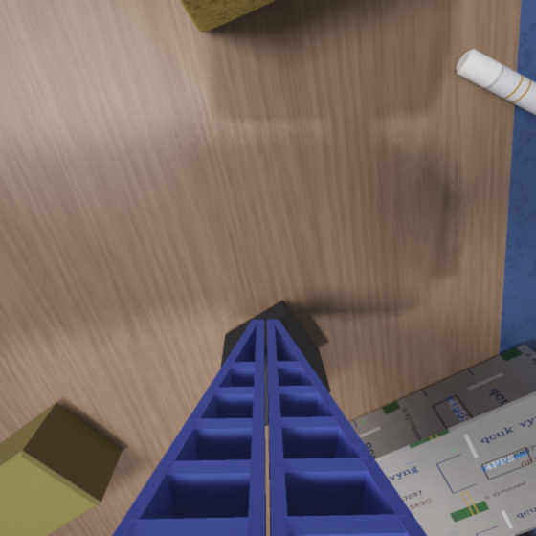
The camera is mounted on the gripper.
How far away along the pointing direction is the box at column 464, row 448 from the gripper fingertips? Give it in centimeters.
That'd be 0.8 cm.

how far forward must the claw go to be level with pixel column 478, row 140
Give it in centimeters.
Pixel column 478, row 140 is 3.5 cm ahead.

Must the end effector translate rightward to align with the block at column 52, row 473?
No

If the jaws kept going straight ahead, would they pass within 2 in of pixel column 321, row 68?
No

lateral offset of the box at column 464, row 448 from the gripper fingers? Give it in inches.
3.3 in right to line up with the box at column 464, row 448.

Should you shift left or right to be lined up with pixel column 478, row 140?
Right.

